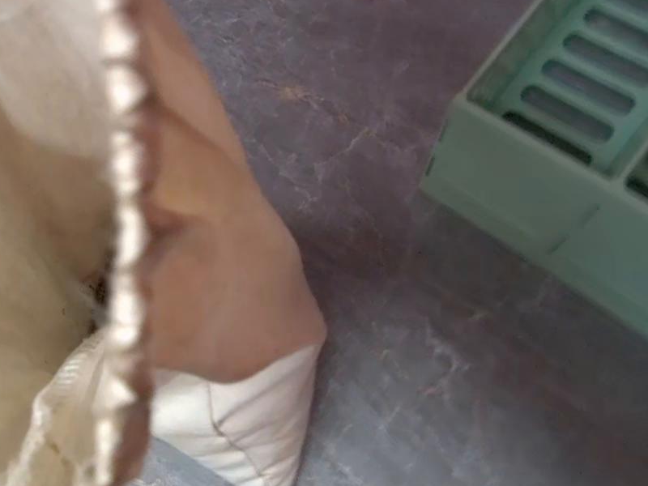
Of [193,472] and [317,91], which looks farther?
[317,91]

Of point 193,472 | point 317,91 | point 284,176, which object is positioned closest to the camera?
point 193,472

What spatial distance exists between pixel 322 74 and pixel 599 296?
22.5cm

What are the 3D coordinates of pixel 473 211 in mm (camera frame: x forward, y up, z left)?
(383, 16, -87)

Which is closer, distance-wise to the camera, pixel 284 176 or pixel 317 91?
pixel 284 176

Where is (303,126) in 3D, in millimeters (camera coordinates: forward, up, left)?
(416, 78, 19)

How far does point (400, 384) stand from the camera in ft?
1.149

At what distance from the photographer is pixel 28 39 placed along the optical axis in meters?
0.131

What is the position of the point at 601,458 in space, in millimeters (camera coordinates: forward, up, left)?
(342, -112, -144)

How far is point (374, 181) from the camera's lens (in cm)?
40.1

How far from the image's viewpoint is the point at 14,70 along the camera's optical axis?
0.138 metres

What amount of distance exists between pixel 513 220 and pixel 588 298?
6.3 cm

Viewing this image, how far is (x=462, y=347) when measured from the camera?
0.361m

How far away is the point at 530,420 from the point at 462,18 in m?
0.269

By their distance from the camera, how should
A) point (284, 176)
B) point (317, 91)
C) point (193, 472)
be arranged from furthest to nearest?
point (317, 91), point (284, 176), point (193, 472)

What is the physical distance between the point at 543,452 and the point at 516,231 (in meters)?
0.119

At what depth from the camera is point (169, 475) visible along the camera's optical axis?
1.045 feet

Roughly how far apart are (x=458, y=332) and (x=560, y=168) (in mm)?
105

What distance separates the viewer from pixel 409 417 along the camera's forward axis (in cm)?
34.3

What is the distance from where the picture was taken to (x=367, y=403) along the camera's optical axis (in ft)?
1.129

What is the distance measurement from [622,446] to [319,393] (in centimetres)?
16.1

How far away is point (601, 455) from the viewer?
1.125 feet
